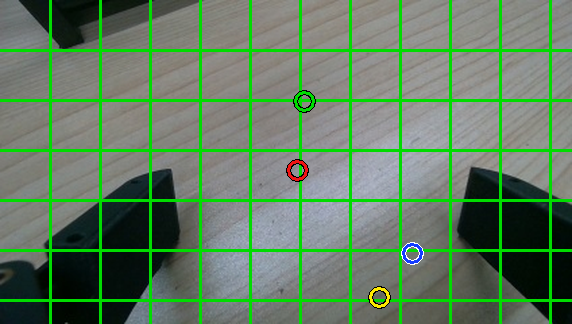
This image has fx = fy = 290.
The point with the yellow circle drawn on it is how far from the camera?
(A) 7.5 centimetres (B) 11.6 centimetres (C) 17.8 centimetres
(A)
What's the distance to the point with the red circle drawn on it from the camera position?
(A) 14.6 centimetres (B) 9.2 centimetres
(B)
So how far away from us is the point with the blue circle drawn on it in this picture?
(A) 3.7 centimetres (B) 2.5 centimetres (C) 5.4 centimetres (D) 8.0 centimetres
(D)
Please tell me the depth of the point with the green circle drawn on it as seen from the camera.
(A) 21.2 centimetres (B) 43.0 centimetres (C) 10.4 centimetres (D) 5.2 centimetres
(C)
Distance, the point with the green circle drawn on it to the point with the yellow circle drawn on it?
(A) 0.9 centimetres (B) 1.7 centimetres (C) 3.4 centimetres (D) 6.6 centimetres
(D)
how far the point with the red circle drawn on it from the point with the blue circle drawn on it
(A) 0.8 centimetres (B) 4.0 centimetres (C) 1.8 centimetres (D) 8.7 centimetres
(B)
